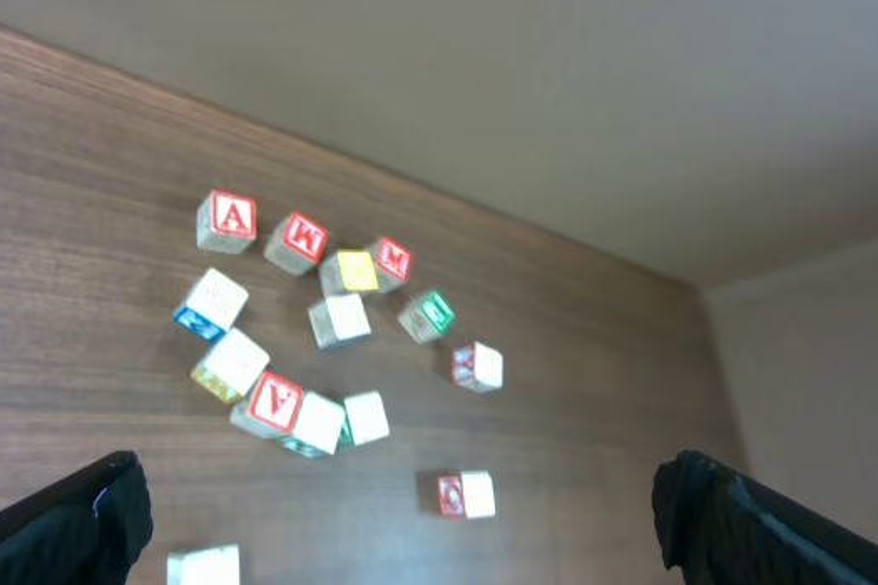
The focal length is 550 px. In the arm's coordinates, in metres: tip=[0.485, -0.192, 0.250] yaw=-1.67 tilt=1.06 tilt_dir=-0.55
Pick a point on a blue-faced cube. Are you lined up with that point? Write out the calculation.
Blue-faced cube: pixel (211, 306)
Where the gripper would land, going straight down: (101, 520)
Gap right in the image: about 0.028 m
Gap up in the image: about 0.120 m
Image right, in the arm's axes = (cos(yaw), sin(yaw)) = (cos(-1.67), sin(-1.67)) = (-0.099, -0.995)
Image up, in the arm's axes = (-sin(yaw), cos(yaw)) = (0.995, -0.099)
Move = gap right * image right + gap up * image up = 0.028 * (-0.099, -0.995) + 0.120 * (0.995, -0.099) = (0.117, -0.040) m
Goal = tip + move = (0.485, -0.192) + (0.117, -0.040) = (0.602, -0.232) m
Length of the move = sqrt(0.117^2 + (-0.040)^2) = 0.124 m
Lined up (within 0.02 m)? 0.124 >= 0.02, so no
